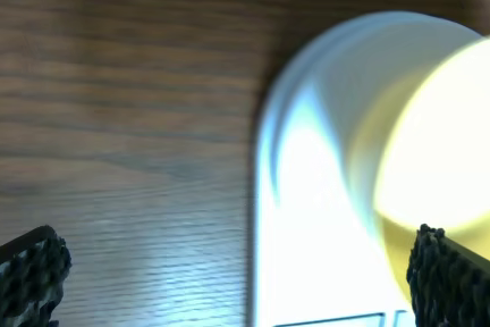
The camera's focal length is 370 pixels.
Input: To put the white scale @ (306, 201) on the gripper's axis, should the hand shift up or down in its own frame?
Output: down
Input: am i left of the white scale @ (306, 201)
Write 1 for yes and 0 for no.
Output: 1
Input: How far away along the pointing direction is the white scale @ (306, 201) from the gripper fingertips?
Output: 6.7 centimeters
